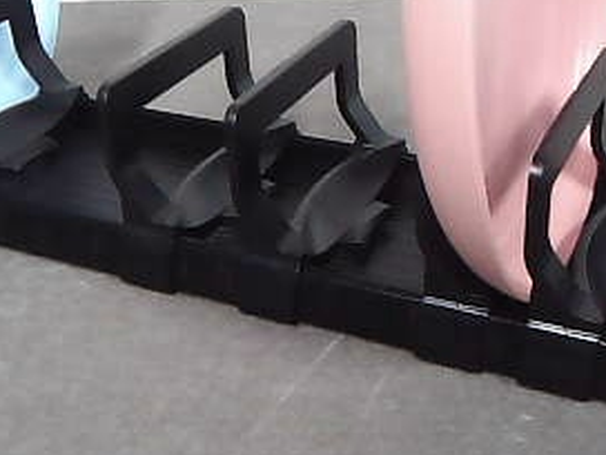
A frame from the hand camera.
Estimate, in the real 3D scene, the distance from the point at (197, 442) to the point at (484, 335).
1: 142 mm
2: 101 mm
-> 2
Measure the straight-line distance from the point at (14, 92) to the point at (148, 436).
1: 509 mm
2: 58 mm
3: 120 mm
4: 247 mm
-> 4
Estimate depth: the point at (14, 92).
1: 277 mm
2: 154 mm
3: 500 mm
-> 3
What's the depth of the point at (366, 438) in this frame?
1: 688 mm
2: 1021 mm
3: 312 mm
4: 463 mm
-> 3
